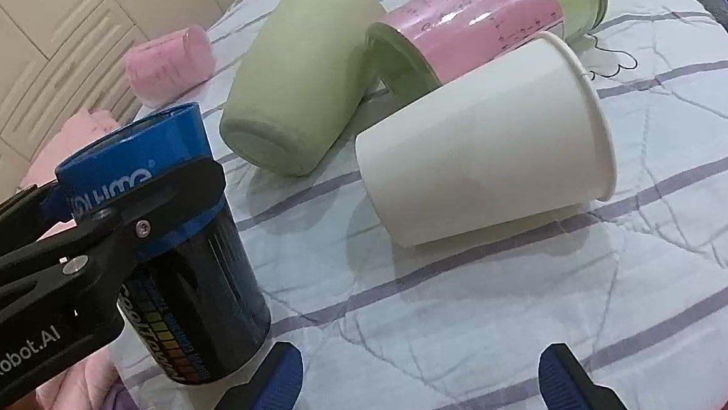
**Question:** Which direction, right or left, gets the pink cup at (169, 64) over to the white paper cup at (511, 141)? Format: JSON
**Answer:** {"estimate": "right"}

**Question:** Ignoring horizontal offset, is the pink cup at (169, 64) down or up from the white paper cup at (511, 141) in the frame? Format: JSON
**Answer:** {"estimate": "up"}

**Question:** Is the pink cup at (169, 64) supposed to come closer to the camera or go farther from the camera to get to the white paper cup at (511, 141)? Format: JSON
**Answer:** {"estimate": "closer"}

